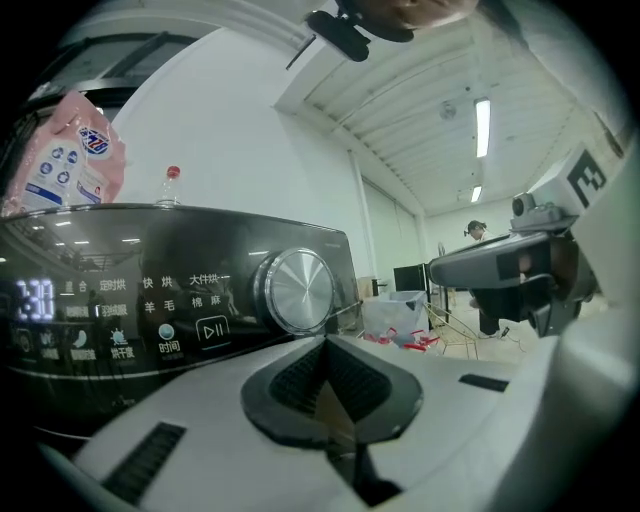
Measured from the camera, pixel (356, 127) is 1.6 m away.
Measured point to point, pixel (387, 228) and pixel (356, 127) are 1.7 m apart.
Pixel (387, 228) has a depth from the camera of 2.6 m.
